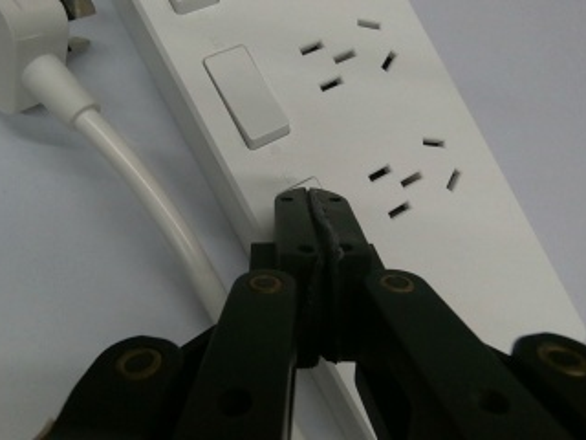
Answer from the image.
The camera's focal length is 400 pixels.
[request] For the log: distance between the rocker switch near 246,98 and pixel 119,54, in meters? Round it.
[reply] Estimated: 0.05 m.
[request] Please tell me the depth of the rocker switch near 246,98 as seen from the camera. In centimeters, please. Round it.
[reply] Roughly 11 cm.
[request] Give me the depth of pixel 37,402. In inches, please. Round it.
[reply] 4 in, roughly.
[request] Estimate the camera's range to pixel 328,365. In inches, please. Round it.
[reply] Somewhere near 4 in.
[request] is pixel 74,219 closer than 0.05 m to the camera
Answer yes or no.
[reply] No.
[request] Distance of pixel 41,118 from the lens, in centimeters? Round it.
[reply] It's 12 cm away.
